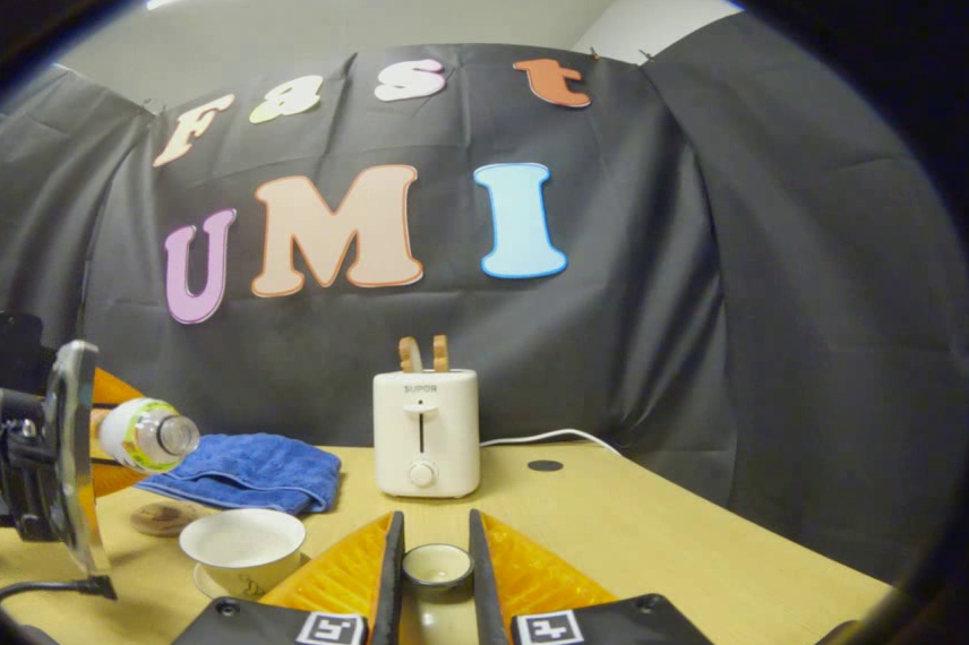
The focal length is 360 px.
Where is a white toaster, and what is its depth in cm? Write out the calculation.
Location: (426, 431)
Edge pixels: (373, 435), (477, 432)
Span in the image = sqrt((477 - 373)**2 + (435 - 432)**2) = 104 px
Actual span ~ 13.7 cm
Distance from the camera = focal length * actual span / span in the image = 360 * 13.7 / 104 = 47.4 cm
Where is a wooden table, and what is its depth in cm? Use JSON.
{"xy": [676, 542], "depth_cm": 25.5}
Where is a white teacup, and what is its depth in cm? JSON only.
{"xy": [243, 542], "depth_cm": 19.6}
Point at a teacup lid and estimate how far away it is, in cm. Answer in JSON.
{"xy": [437, 570], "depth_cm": 11.5}
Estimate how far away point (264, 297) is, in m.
0.795
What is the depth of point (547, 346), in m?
0.745
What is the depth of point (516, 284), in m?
0.773
